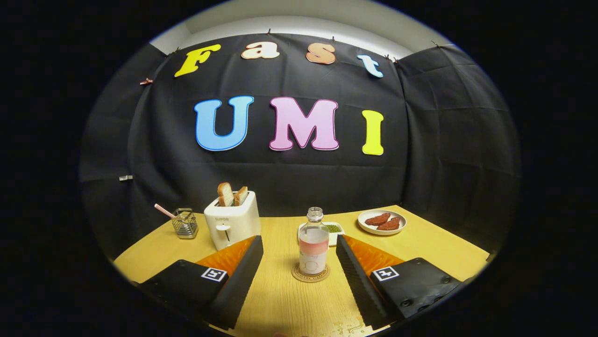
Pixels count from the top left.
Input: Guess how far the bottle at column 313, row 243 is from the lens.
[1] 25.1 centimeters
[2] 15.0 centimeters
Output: [1] 25.1 centimeters
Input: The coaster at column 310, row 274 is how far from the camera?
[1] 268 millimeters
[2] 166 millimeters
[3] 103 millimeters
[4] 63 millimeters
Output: [1] 268 millimeters
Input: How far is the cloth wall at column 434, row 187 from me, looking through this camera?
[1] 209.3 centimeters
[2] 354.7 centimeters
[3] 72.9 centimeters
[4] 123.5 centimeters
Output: [3] 72.9 centimeters
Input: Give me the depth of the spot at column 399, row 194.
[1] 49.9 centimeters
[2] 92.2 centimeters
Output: [2] 92.2 centimeters
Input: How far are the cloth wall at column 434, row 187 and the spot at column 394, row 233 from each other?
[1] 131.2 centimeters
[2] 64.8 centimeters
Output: [2] 64.8 centimeters
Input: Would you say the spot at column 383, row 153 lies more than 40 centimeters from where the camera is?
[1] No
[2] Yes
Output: [2] Yes
